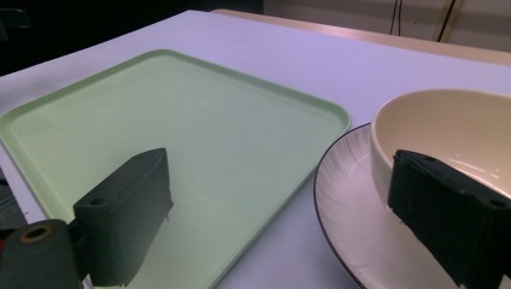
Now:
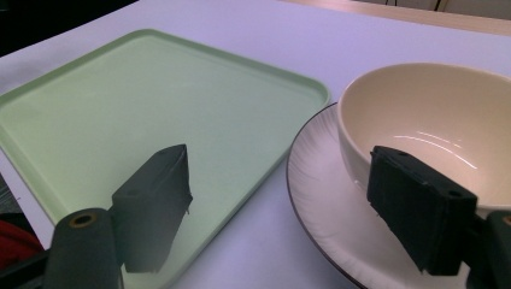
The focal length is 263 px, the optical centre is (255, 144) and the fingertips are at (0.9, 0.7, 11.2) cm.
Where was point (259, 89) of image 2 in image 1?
[278, 112]
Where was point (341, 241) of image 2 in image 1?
[376, 273]
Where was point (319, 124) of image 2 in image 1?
[344, 148]
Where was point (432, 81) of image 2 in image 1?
[465, 107]
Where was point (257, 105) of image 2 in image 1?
[275, 127]
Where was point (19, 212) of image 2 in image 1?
[16, 227]
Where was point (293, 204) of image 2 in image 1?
[322, 227]
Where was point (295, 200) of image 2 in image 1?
[324, 224]
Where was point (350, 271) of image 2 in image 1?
out of view
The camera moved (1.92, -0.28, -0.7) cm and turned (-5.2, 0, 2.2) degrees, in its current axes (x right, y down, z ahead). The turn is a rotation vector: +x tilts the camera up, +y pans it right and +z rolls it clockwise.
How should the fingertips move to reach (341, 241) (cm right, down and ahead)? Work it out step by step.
In image 1: (376, 273)
Lens distortion: small
Corrected for the turn = (376, 273) rotated by (5.2, 0, -2.2) degrees = (376, 240)
Parallax in x = 376 - 341 = 35 px
Pixels from centre = 376 - 255 = 121 px
Depth = (focal length * move right - pixels from centre * move ahead) / parallax = (263 * 1.92 - 121 * (-0.7)) / 35 = (504.96 - (-84.7)) / 35 = 589.66 / 35 = 16.8 cm
Right of the camera = (x - centre x) * depth / focal length = (341 - 255) * 16.8 / 263 = 5.5 cm
Down from the camera = (y - centre y) * depth / focal length = (241 - 144) * 16.8 / 263 = 6.2 cm
Offset = (right, down, depth) - fingertips = (5.5, 6.2, 16.8) - (0.9, 0.7, 11.2) = (4.6, 5.5, 5.6) cm
Between the fingers? no
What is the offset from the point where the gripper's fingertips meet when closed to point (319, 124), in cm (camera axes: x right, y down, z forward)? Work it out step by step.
In image 1: (344, 148)
Lens distortion: small
Corrected for the turn = (344, 148) rotated by (5.2, 0, -2.2) degrees = (344, 121)
Parallax in x = 344 - 319 = 25 px
Pixels from centre = 344 - 255 = 89 px
Depth = (focal length * move right - pixels from centre * move ahead) / parallax = (263 * 1.92 - 89 * (-0.7)) / 25 = (504.96 - (-62.3)) / 25 = 567.26 / 25 = 22.7 cm
Right of the camera = (x - centre x) * depth / focal length = (319 - 255) * 22.7 / 263 = 5.5 cm
Down from the camera = (y - centre y) * depth / focal length = (124 - 144) * 22.7 / 263 = -1.7 cm
Offset = (right, down, depth) - fingertips = (5.5, -1.7, 22.7) - (0.9, 0.7, 11.2) = (4.6, -2.4, 11.5) cm
Between the fingers? no
